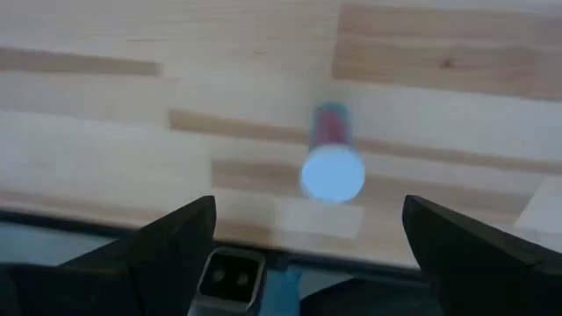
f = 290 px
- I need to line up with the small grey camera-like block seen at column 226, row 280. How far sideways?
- 5.1 cm to the left.
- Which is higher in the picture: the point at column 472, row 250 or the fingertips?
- The fingertips.
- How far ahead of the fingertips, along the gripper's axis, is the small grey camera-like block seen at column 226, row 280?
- Approx. 6.3 cm.
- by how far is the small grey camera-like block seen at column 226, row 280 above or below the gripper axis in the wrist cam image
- 9.6 cm down.
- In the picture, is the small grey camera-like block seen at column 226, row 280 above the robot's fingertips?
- No.
